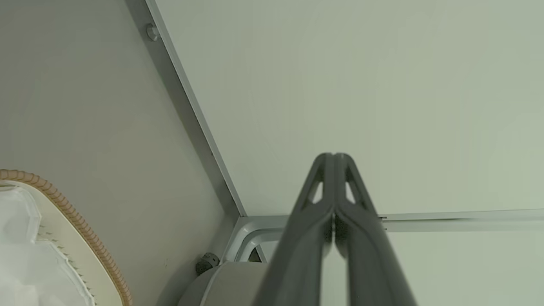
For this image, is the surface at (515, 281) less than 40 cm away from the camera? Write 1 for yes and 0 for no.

0

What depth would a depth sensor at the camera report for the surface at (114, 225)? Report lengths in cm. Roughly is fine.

65 cm.

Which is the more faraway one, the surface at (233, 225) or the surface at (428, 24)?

The surface at (233, 225).

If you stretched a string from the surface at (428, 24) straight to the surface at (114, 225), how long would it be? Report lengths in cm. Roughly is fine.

71 cm.

